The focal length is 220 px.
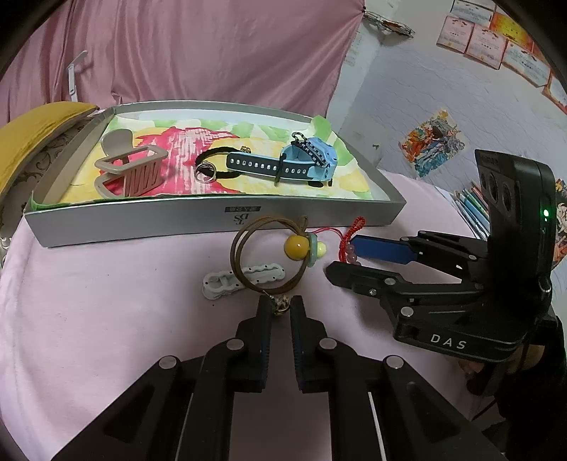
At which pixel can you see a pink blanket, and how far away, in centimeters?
[106, 319], 8.9 centimeters

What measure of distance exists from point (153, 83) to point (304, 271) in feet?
4.138

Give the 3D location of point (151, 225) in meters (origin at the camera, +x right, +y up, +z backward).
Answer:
(-0.081, 0.014, -0.121)

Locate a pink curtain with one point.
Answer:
(213, 53)

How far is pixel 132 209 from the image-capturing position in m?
0.104

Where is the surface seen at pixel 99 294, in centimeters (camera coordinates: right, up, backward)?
(-10.9, -2.9, -9.5)

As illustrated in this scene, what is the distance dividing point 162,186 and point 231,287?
0.111m

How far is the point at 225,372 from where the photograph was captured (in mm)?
62

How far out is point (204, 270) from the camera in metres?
0.131

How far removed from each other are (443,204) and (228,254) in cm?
48.1

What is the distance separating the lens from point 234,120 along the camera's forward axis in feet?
0.982

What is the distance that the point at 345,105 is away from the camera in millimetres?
1219

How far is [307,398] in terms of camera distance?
9.9 centimetres

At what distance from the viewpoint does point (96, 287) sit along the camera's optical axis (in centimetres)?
9.7

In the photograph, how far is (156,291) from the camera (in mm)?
111

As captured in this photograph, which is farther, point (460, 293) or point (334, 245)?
point (334, 245)

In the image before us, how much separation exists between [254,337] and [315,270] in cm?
8.6

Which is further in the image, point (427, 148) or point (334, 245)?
point (427, 148)
